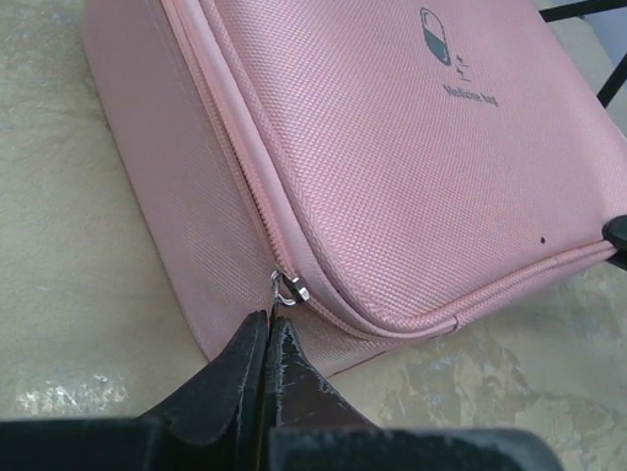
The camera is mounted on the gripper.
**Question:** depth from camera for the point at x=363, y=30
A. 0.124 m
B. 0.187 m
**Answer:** B

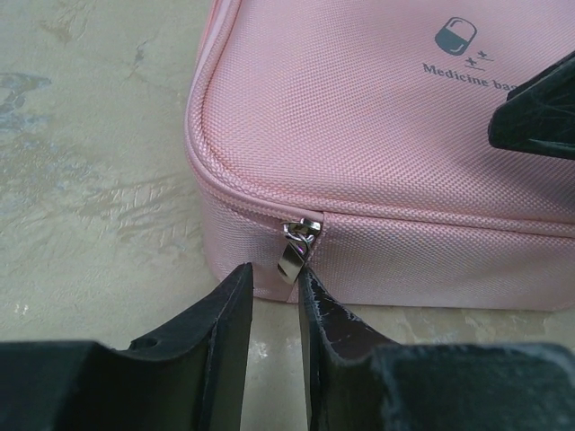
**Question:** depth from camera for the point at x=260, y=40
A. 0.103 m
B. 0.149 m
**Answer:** B

